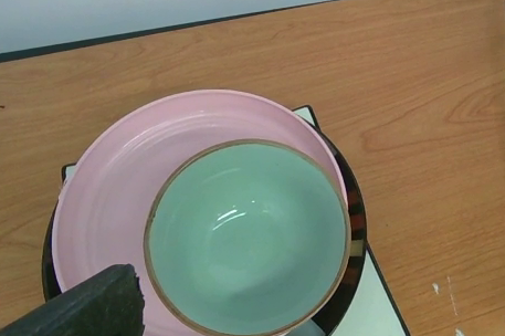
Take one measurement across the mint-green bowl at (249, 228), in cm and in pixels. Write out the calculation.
Real size ~ 11.8 cm
Edges: (145, 239), (349, 239)
Size in the image = 349 - 145 = 204 px
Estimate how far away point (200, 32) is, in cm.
47.8
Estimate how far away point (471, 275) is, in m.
0.34
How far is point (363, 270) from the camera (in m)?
0.30
